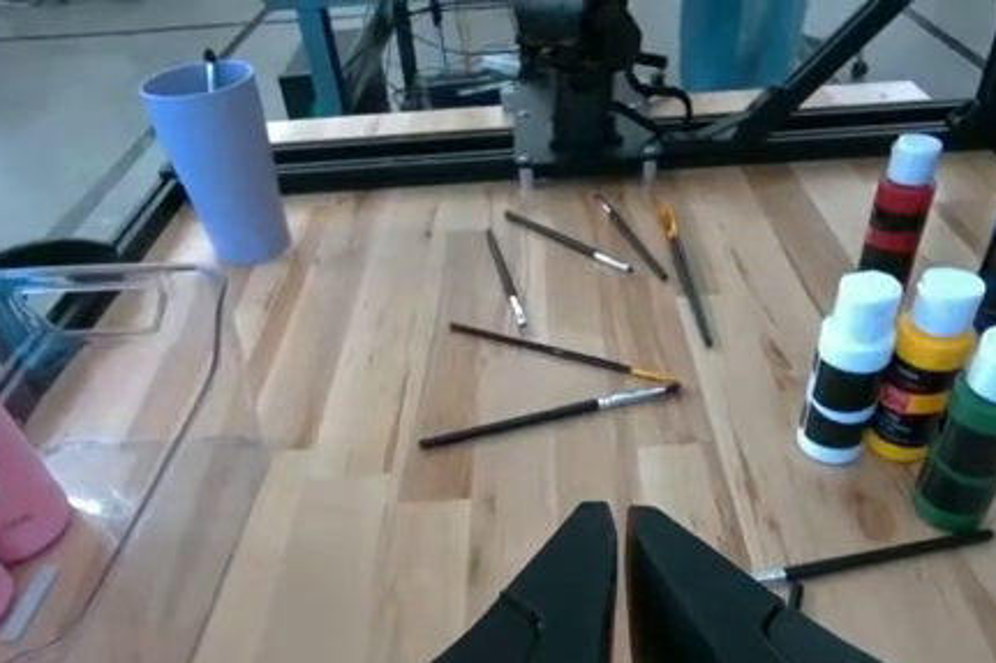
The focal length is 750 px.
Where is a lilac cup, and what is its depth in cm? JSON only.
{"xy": [220, 158], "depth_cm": 52.0}
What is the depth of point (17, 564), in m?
0.361
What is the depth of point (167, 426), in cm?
44.0
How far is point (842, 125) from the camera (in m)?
0.681
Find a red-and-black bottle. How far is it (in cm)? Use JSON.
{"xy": [904, 209], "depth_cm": 45.8}
